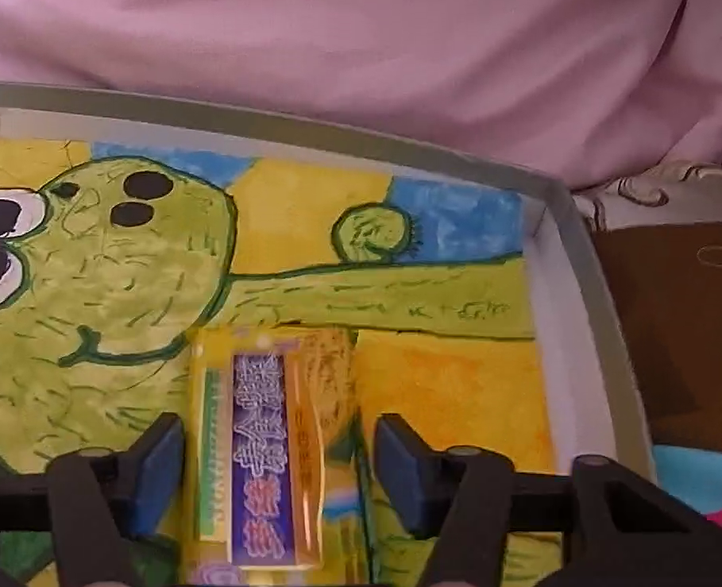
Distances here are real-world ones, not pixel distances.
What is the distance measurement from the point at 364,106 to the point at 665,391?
0.20 m

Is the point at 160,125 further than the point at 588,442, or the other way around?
the point at 160,125

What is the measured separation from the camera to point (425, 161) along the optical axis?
281 mm

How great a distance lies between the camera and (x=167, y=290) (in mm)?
218

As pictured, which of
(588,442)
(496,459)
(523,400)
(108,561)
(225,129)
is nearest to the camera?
(108,561)

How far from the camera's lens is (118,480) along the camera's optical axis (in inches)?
3.57

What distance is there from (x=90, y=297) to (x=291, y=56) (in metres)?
0.16

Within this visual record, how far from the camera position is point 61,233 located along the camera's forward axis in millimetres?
233

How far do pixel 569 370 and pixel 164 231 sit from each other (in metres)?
0.17

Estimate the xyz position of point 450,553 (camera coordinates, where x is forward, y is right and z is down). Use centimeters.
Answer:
(6.7, 1.2, 3.2)

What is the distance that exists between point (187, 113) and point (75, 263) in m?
0.10

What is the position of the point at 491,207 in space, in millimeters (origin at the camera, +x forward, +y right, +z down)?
(278, 63, -41)

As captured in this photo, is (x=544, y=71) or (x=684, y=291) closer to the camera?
(x=684, y=291)

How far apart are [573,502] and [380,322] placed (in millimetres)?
143

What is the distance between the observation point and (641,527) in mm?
77

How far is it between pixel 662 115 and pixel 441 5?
146mm

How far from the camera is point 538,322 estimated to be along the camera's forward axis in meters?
0.24

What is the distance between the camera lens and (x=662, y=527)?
7.4cm

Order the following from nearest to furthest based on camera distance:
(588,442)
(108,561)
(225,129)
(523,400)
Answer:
1. (108,561)
2. (588,442)
3. (523,400)
4. (225,129)

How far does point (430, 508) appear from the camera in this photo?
0.10 metres

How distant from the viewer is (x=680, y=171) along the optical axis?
0.28m

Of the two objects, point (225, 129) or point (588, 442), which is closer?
point (588, 442)

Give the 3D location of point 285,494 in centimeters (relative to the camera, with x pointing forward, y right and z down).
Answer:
(15.1, -1.9, 5.4)
